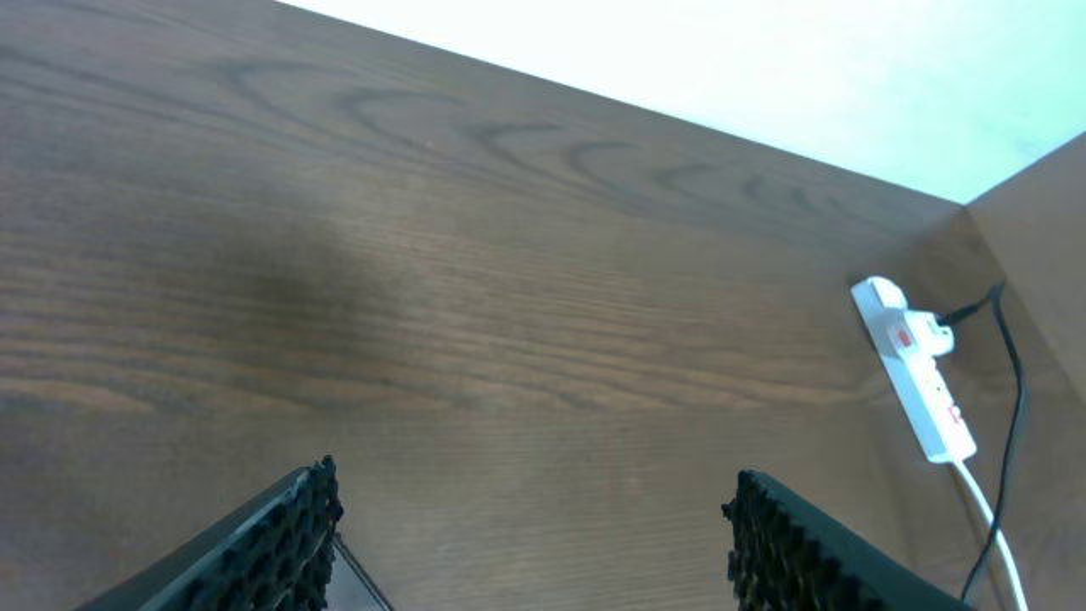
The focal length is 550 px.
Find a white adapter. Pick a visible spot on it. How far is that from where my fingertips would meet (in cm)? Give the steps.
Where the fingertips would meet: at (541, 501), depth ≈ 9.5 cm
White adapter: at (910, 338), depth ≈ 55.9 cm
Forward = object depth - fingertip depth = 55.9 - 9.5 = 46.4 cm
Right of the fingertips ≈ 37.2 cm
Down from the fingertips ≈ -0.1 cm
Total distance = sqrt(forward^2 + right^2 + down^2) = sqrt(46.4^2 + 37.2^2 + (-0.1)^2) = 59.5 cm
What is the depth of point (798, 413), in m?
0.501
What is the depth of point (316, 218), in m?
0.376
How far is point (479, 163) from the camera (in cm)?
47.0
